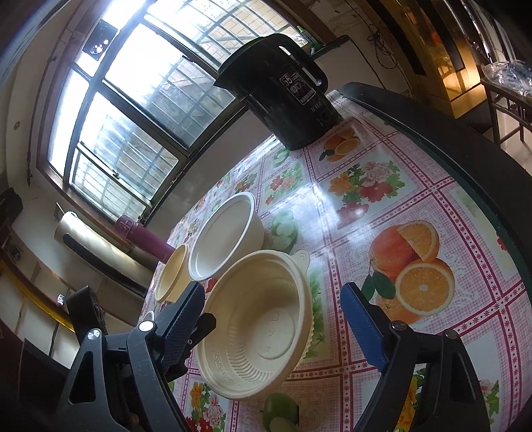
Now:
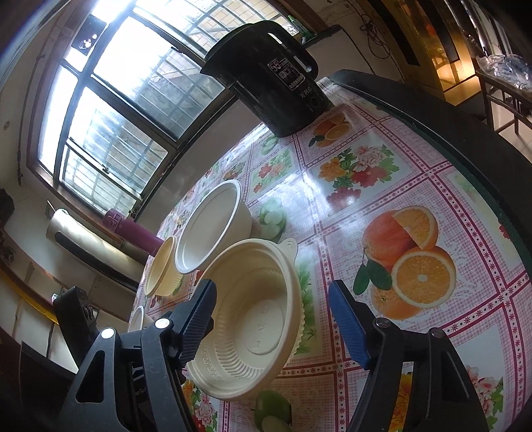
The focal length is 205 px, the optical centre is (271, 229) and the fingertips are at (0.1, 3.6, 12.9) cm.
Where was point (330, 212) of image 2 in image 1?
[339, 226]
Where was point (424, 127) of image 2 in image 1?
[429, 143]
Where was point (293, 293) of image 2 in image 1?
[305, 301]
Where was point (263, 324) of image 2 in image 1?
[273, 330]
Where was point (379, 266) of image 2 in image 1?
[384, 277]
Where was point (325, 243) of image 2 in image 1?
[334, 254]
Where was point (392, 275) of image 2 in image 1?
[396, 285]
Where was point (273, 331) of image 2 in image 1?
[283, 337]
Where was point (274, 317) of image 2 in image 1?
[285, 324]
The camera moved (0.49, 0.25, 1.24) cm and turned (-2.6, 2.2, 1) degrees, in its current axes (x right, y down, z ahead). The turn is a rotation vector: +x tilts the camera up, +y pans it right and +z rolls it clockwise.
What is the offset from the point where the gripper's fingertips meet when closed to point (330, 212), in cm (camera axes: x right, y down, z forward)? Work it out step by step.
Same point in image 1: (339, 226)
Lens distortion: small
With the camera's turn undone = (339, 226) rotated by (2.6, -2.2, -1) degrees = (330, 216)
Disparity in y = 216 - 212 = 4 px, too small to triangulate
Depth by eye ≈ 20.2 cm
Right of the camera = (x - centre x) · depth / focal length = (330 - 271) · 20.2 / 205 = 5.8 cm
Down from the camera = (y - centre y) · depth / focal length = (212 - 229) · 20.2 / 205 = -1.7 cm
From the fingertips = (right, down, depth) - fingertips = (5.8, -1.7, 20.2) - (0.1, 3.6, 12.9) = (5.7, -5.3, 7.3) cm
Between the fingers? no
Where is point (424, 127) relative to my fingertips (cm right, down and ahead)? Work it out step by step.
Same point in image 1: (429, 143)
Lens distortion: too large to triangulate
Depth by eye ≈ 15.2 cm
Right of the camera ≈ 16.3 cm
Down from the camera ≈ -10.9 cm
From the fingertips = (right, down, depth) - fingertips = (16.3, -10.9, 15.2) - (0.1, 3.6, 12.9) = (16.2, -14.5, 2.3) cm
Between the fingers? no
